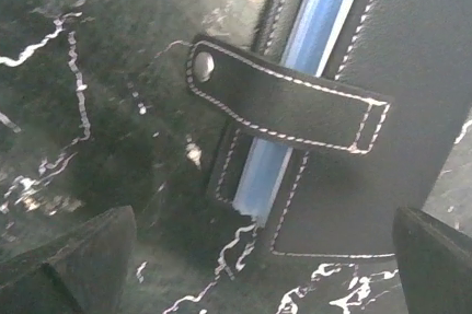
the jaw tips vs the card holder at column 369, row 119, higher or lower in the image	lower
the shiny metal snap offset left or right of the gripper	2 cm left
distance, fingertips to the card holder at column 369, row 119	5 cm
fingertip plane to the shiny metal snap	4 cm
